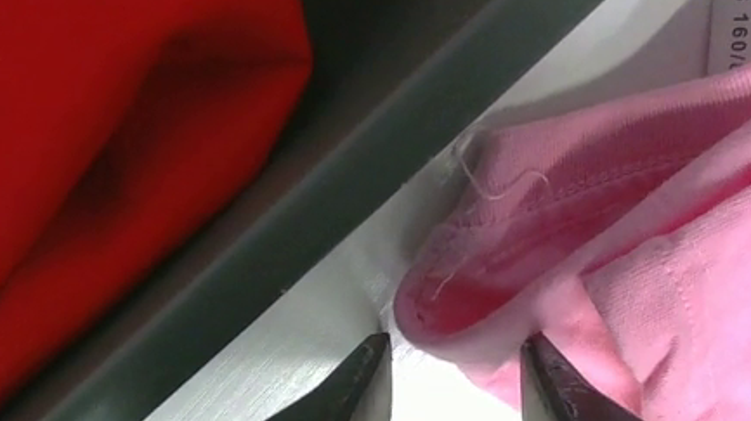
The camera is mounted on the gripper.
[request] If this photo were rotated a quarter turn clockwise, which part would the pink hem @ (493, 295) end up in, bottom or top? Return JSON.
[reply] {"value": "bottom"}
[request] To move the pink hem @ (493, 295) off the picture by the shortest route, should it be slid right or left? Return JSON.
[reply] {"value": "right"}
